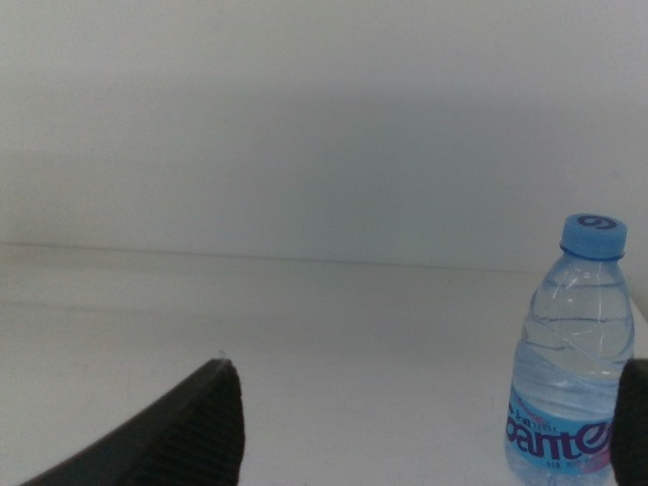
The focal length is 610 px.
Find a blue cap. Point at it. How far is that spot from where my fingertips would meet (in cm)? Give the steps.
Where the fingertips would meet: at (430, 405), depth ≈ 11.9 cm
Blue cap: at (593, 234), depth ≈ 30.8 cm
Forward = object depth - fingertip depth = 30.8 - 11.9 = 18.9 cm
Right of the fingertips ≈ 9.3 cm
Down from the fingertips ≈ -3.6 cm
Total distance = √(forward² + right² + down²) = √(18.9² + 9.3² + (-3.6)²) = 21.4 cm
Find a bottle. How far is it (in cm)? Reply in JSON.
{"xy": [575, 346], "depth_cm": 32.4}
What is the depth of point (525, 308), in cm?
58.1
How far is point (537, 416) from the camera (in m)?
0.34
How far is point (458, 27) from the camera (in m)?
0.56
